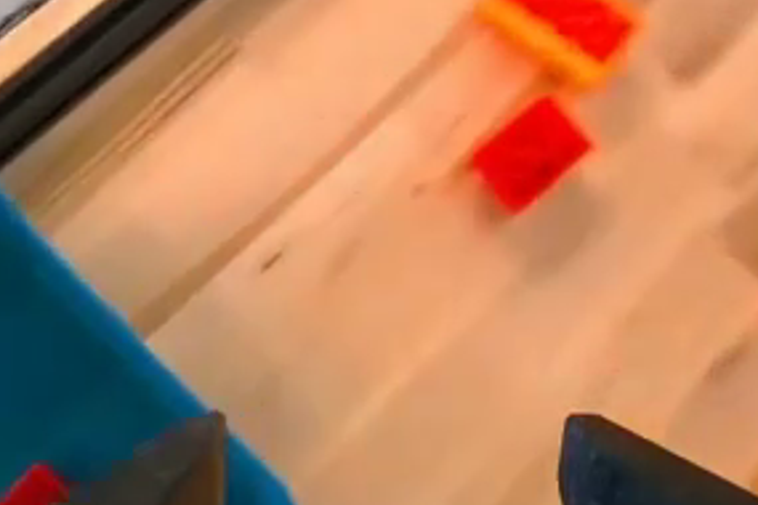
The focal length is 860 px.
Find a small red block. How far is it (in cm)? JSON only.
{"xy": [541, 142], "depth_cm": 36.8}
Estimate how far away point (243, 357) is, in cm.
35.8
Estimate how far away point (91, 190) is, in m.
0.365
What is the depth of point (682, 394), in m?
0.373
